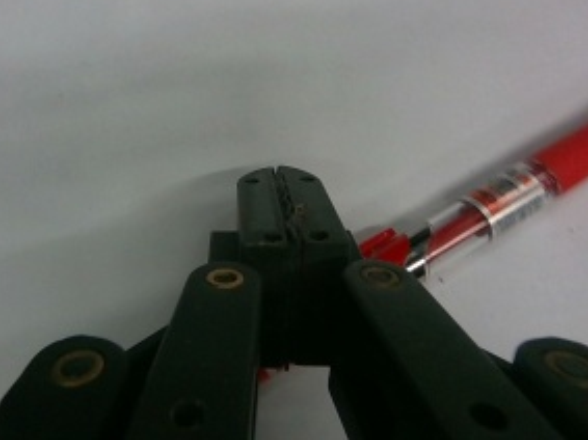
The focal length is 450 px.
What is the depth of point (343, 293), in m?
0.07
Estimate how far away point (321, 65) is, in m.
0.12
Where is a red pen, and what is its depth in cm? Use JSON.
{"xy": [510, 198], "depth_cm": 10.5}
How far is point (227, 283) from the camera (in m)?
0.07
